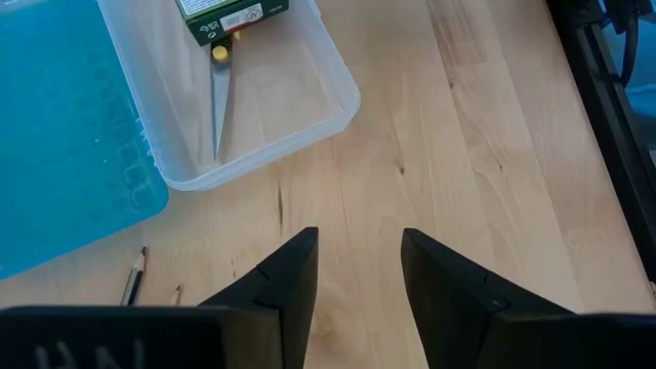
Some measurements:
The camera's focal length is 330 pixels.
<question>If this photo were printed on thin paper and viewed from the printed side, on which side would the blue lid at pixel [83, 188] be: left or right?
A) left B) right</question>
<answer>A</answer>
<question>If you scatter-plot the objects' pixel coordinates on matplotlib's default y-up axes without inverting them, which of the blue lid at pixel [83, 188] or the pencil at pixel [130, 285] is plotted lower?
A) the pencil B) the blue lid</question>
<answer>B</answer>
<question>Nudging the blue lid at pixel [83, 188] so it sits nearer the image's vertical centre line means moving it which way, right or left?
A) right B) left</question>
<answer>A</answer>
